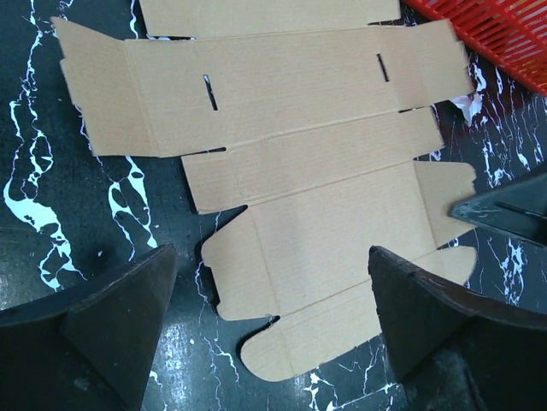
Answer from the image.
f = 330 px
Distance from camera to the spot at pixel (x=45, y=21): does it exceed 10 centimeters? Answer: Yes.
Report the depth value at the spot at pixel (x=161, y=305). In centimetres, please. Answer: Roughly 13.0 centimeters.
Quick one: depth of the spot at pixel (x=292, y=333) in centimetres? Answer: Roughly 26.7 centimeters.
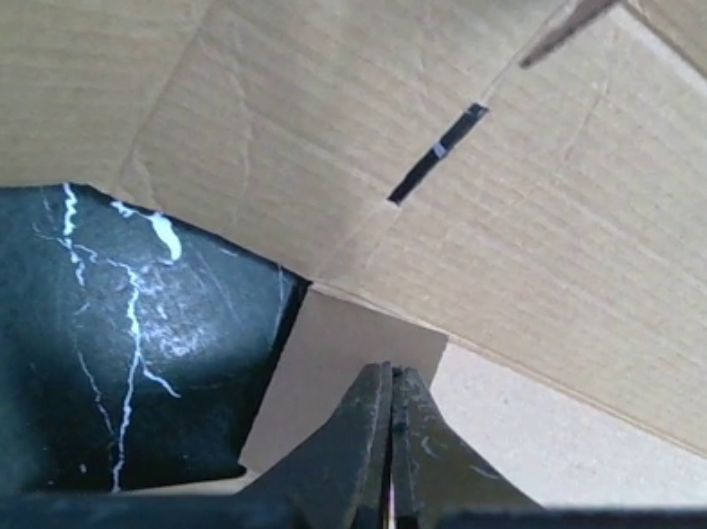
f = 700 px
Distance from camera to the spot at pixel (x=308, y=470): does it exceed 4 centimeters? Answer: Yes.
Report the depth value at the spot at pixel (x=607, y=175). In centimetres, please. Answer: Roughly 14.9 centimeters.
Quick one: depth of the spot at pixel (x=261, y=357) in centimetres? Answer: Roughly 17.1 centimeters.
